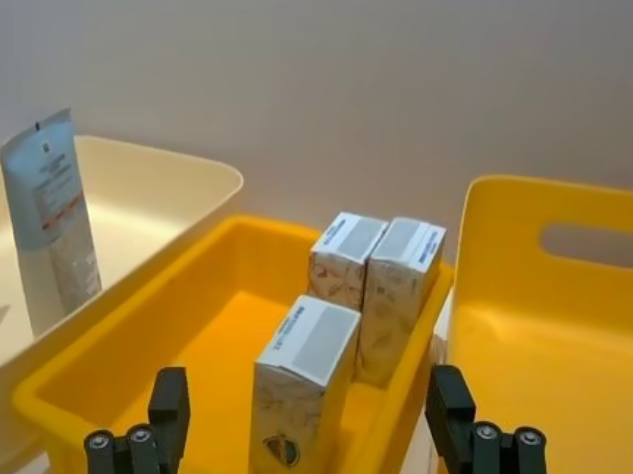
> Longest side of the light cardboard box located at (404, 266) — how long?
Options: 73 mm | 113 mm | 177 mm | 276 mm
113 mm
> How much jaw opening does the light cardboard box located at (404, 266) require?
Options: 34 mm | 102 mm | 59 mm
34 mm
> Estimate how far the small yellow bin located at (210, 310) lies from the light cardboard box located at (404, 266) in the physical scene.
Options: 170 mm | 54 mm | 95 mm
170 mm
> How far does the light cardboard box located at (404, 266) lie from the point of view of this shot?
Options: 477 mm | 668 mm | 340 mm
340 mm
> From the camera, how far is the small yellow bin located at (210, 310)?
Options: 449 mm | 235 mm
449 mm
